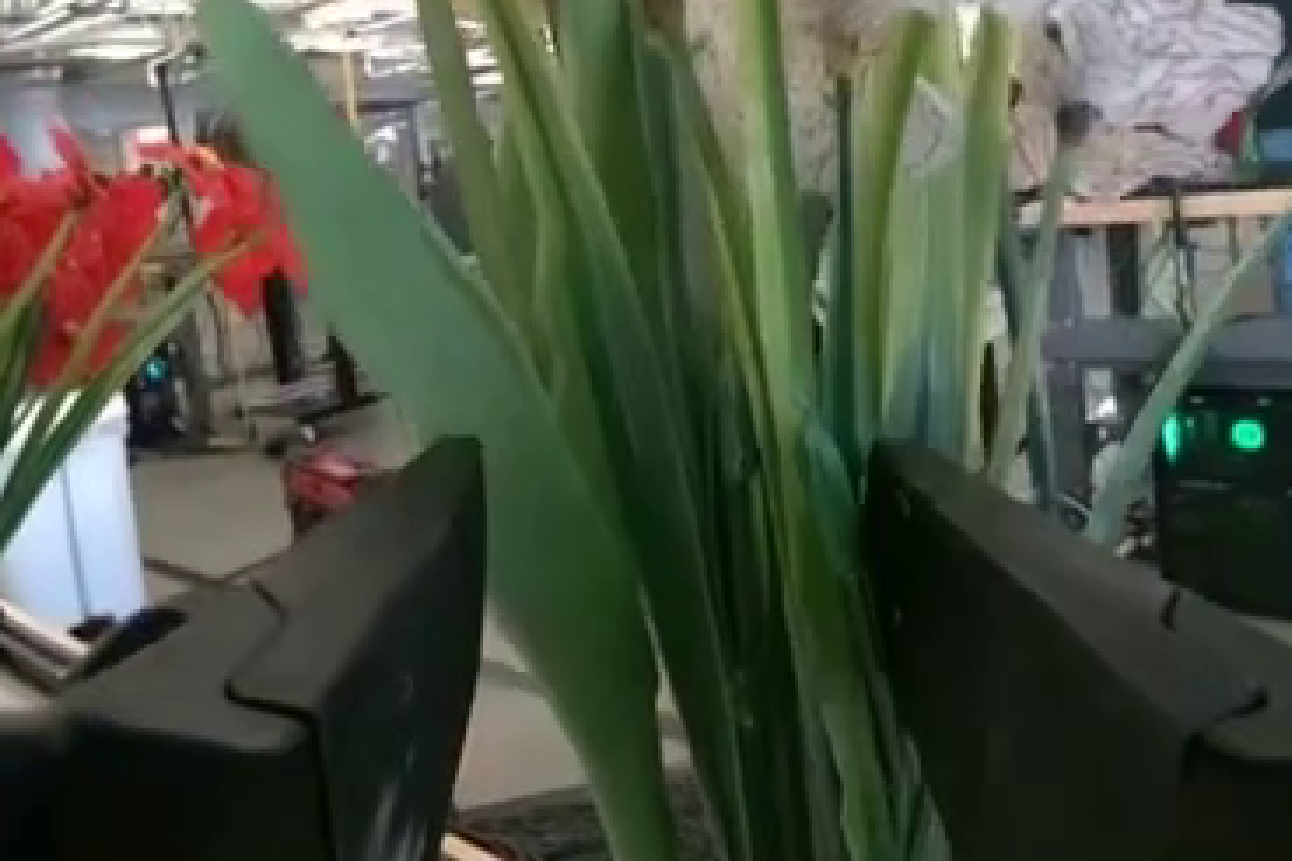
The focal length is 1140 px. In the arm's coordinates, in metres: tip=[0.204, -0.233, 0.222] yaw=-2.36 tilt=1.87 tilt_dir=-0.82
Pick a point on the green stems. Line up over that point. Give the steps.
Green stems: at (754, 397)
Going straight down, the gripper lands at: (685, 490)
Error right in the picture ≈ 0.008 m
Error up in the picture ≈ 0.003 m
Picture right, in the arm's axes = (cos(yaw), sin(yaw)) = (cos(-2.36), sin(-2.36)) = (-0.710, -0.704)
Picture up, in the arm's axes = (-sin(yaw), cos(yaw)) = (0.704, -0.710)
Move = error right * picture right + error up * picture up = 0.008 * (-0.710, -0.704) + 0.003 * (0.704, -0.710) = (-0.004, -0.008) m
Target = tip + move = (0.204, -0.233) + (-0.004, -0.008) = (0.200, -0.241) m
Distance to move = sqrt((-0.004)^2 + (-0.008)^2) = 0.009 m
Lined up already (within 0.02 m)? 0.009 < 0.02, so yes
